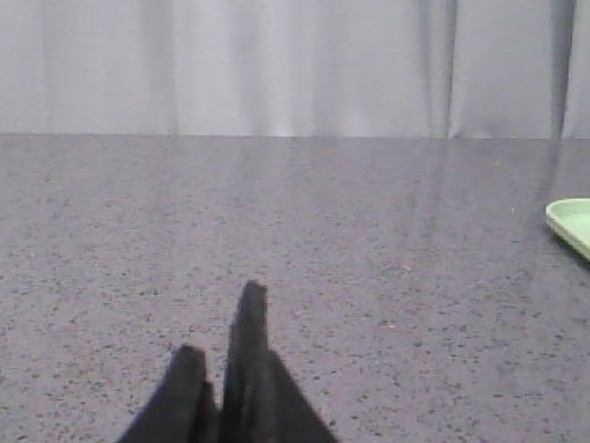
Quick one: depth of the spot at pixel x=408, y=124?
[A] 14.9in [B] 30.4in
B
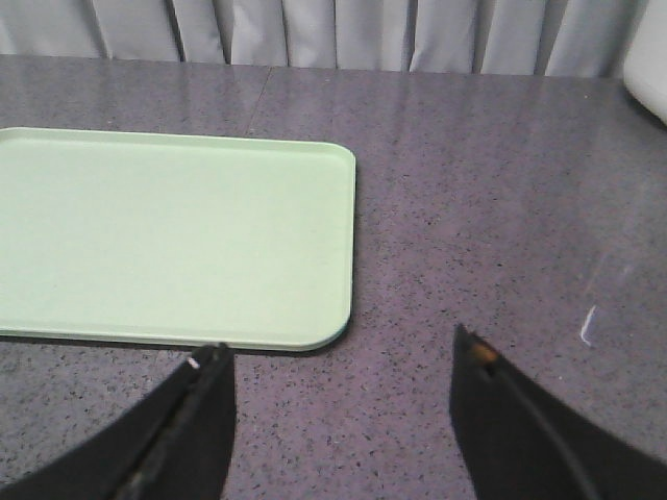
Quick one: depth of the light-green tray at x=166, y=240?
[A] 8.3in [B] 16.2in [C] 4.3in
B
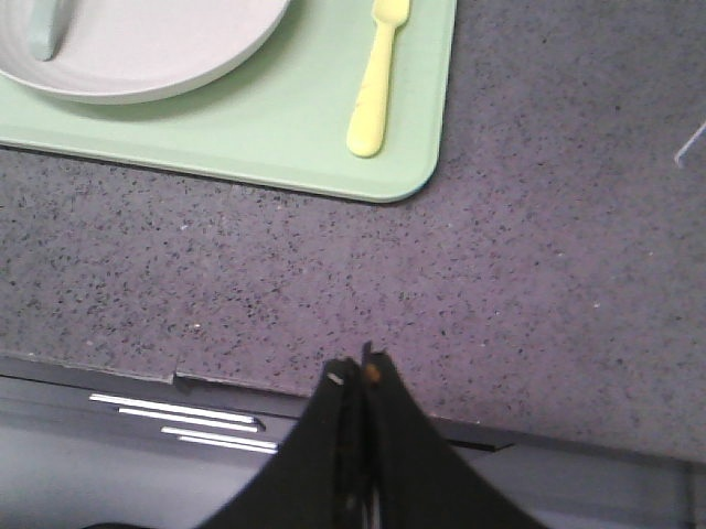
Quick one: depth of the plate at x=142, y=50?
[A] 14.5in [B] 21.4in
A
